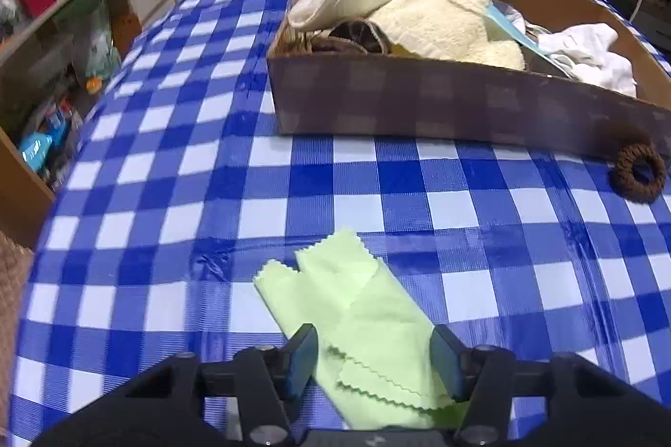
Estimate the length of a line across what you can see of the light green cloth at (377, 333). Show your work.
Physical size ≈ 5.9 cm
Opposite edges: (313, 377), (419, 306)
Apparent size = √((419 - 313)² + (377 - 306)²) = 128 px
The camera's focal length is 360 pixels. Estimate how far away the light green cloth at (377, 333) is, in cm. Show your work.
Distance from the camera = focal length × physical size / apparent size = 360 × 5.9 / 128 = 16.6 cm
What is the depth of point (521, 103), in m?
0.204
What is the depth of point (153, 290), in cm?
17.6
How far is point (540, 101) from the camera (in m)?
0.201
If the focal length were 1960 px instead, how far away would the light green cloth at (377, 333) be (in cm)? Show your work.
Distance from the camera = focal length × physical size / apparent size = 1960 × 5.9 / 128 = 90.3 cm
